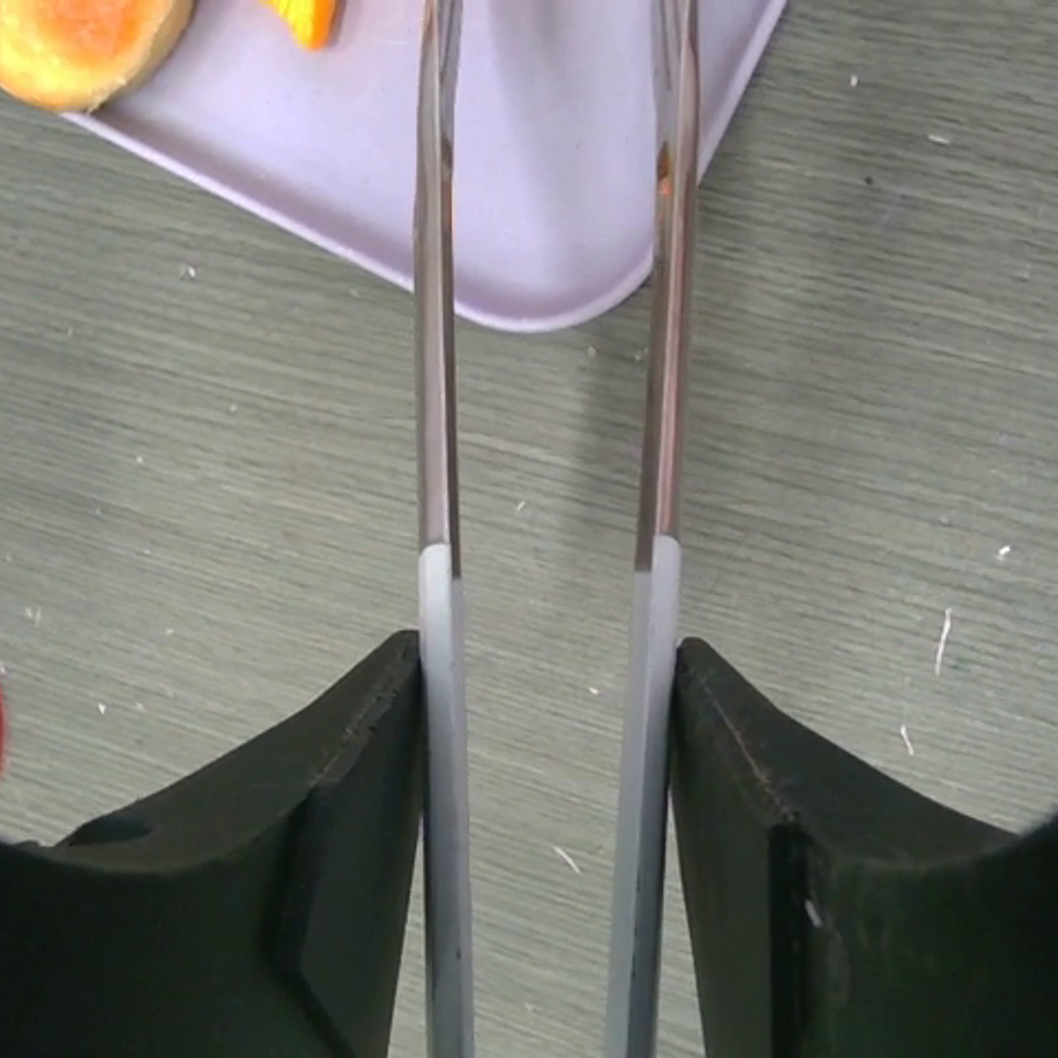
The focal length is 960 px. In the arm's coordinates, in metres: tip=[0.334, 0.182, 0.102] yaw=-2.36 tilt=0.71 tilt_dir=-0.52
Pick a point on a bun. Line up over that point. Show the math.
Bun: at (65, 54)
Spot straight below the gripper: (628, 546)
Error right in the image: about -0.116 m
Error up in the image: about 0.108 m
Image right, in the arm's axes = (cos(yaw), sin(yaw)) = (cos(-2.36), sin(-2.36)) = (-0.710, -0.704)
Image up, in the arm's axes = (-sin(yaw), cos(yaw)) = (0.704, -0.710)
Move = error right * image right + error up * image up = -0.116 * (-0.710, -0.704) + 0.108 * (0.704, -0.710) = (0.158, 0.005) m
New position = tip + move = (0.334, 0.182) + (0.158, 0.005) = (0.492, 0.187) m
Length of the move = sqrt(0.158^2 + 0.005^2) = 0.158 m
Lined up to begin with (within 0.02 m)? 0.158 >= 0.02, so no
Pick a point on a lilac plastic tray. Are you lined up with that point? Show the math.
Lilac plastic tray: at (274, 122)
Spot straight below the gripper: (628, 546)
Error right in the image: about -0.085 m
Error up in the image: about 0.100 m
Image right, in the arm's axes = (cos(yaw), sin(yaw)) = (cos(-2.36), sin(-2.36)) = (-0.710, -0.704)
Image up, in the arm's axes = (-sin(yaw), cos(yaw)) = (0.704, -0.710)
Move = error right * image right + error up * image up = -0.085 * (-0.710, -0.704) + 0.100 * (0.704, -0.710) = (0.131, -0.011) m
New position = tip + move = (0.334, 0.182) + (0.131, -0.011) = (0.465, 0.171) m
Length of the move = sqrt(0.131^2 + (-0.011)^2) = 0.131 m
Lined up (within 0.02 m)? 0.131 >= 0.02, so no
